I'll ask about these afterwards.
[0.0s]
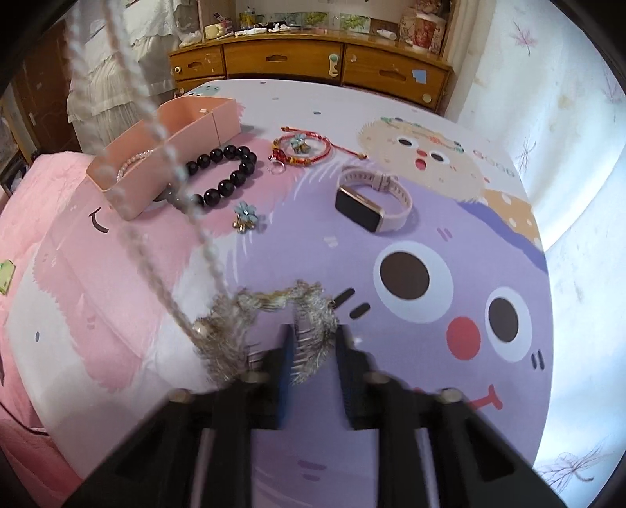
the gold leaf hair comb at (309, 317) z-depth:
131 mm.
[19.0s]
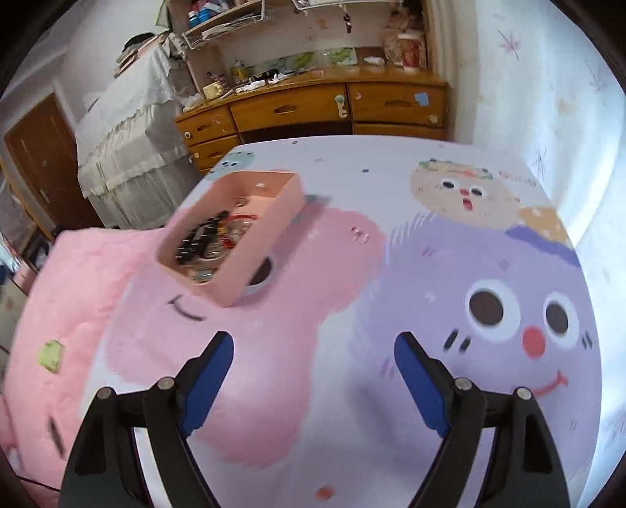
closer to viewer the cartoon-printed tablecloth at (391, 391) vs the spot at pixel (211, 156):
The cartoon-printed tablecloth at (391, 391).
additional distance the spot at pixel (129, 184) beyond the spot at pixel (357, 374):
968 mm.
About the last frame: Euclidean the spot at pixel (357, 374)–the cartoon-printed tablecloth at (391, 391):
32 mm.
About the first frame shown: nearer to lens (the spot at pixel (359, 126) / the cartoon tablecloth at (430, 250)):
The cartoon tablecloth at (430, 250).
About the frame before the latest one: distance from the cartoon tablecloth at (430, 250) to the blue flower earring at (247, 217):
150 mm.
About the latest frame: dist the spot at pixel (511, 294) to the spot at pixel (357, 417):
193 mm.
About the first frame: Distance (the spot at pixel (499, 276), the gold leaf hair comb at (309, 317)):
180 mm.
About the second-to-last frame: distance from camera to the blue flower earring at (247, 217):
177 mm.
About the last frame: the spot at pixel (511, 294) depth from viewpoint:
183 mm.
